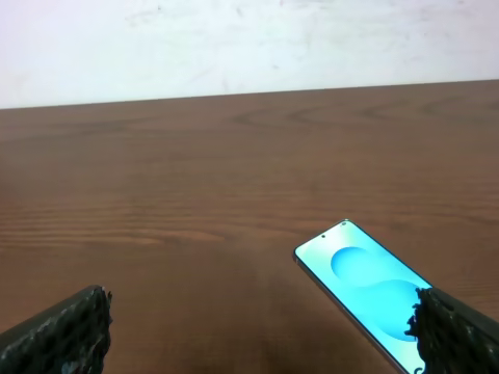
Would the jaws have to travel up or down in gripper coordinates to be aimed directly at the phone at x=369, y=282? down
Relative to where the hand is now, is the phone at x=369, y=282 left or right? right
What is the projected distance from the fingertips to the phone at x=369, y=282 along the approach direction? approx. 139 mm
